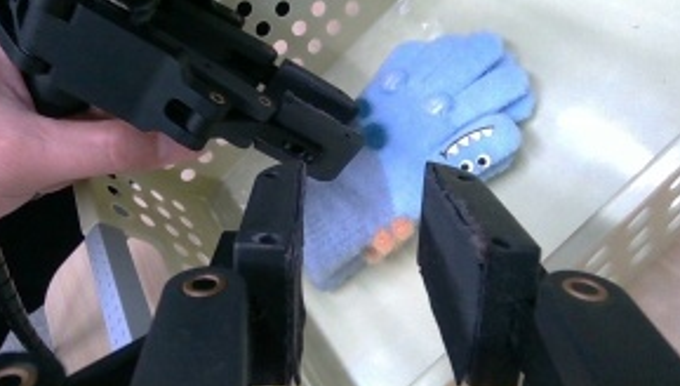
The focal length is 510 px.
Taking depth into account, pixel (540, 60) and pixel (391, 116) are 7.4 cm apart.
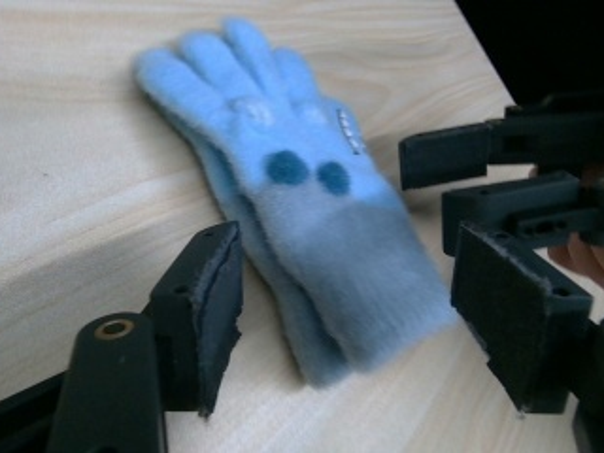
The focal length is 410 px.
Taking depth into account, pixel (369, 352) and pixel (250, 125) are 7.7 cm apart.
